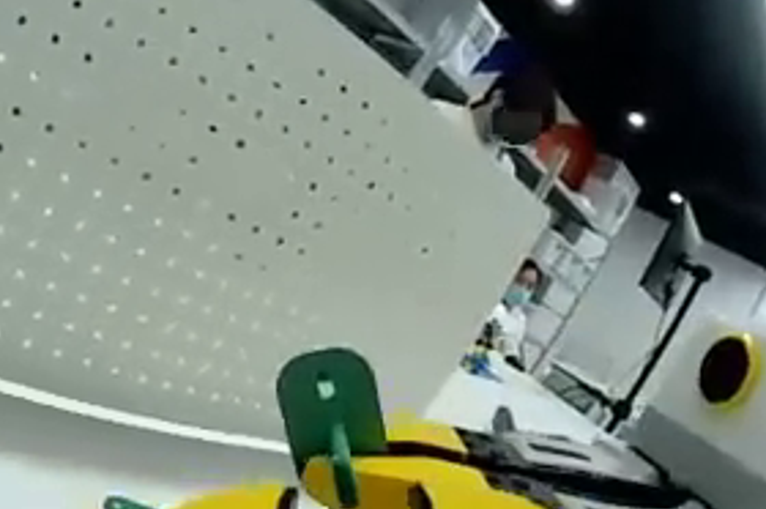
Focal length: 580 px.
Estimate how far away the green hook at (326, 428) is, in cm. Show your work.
Physical size ≈ 2.4 cm
Edge pixels: (289, 438), (382, 415)
Size in pixels = sqrt((382 - 289)^2 + (438 - 415)^2) = 96 px
Depth = focal length * physical size / size in pixels = 580 * 2.4 / 96 = 14.5 cm
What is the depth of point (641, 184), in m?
5.351
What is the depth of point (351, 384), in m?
0.135
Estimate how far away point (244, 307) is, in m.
0.476
